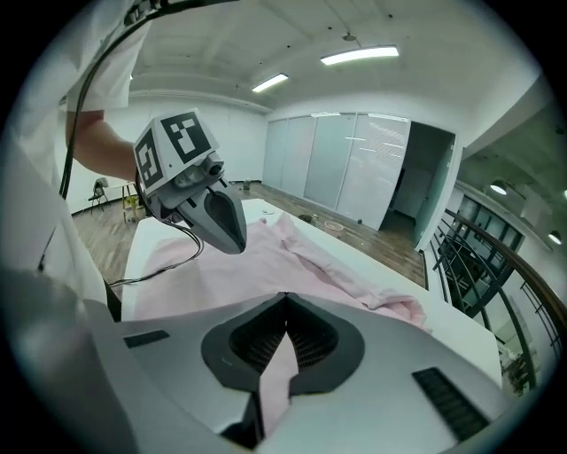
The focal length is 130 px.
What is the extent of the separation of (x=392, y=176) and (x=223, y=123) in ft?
17.313

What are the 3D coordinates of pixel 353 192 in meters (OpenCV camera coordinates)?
(1.686, -0.855, 3.018)

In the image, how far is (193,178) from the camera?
0.454 ft

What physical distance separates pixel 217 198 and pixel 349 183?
347.9 centimetres

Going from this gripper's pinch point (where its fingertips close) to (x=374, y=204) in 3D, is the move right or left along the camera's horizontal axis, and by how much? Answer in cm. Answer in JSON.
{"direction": "right", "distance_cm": 206.2}

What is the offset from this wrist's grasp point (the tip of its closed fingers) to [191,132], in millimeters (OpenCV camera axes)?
(-100, -162, 10)

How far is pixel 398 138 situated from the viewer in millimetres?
2007

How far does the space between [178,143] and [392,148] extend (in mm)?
3537

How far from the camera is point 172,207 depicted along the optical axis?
0.122 m

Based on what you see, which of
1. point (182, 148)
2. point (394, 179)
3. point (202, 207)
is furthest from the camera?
point (394, 179)

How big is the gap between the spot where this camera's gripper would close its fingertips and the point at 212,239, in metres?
0.115

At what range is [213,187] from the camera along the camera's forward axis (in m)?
0.171

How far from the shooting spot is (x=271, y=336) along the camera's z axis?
7.9 centimetres

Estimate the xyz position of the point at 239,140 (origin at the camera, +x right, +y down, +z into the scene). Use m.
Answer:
(-1.682, -3.248, 4.344)

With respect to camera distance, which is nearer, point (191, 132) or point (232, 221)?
point (191, 132)

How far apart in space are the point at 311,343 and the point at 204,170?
0.205 meters

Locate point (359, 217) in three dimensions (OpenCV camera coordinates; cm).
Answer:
(183.0, -25.0, 305.7)

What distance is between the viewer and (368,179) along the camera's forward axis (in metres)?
2.696

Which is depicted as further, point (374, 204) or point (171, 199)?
point (374, 204)

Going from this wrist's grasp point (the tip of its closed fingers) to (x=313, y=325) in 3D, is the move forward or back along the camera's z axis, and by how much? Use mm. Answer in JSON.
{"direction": "back", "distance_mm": 32}

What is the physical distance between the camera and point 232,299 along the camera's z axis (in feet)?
0.847

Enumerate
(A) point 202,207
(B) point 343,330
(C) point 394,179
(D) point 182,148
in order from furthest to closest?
1. (C) point 394,179
2. (A) point 202,207
3. (D) point 182,148
4. (B) point 343,330

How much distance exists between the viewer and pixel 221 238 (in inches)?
6.67

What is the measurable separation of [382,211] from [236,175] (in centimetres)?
493.3

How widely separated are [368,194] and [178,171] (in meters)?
3.433

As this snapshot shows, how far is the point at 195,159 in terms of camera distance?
0.124m

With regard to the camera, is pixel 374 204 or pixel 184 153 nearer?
pixel 184 153
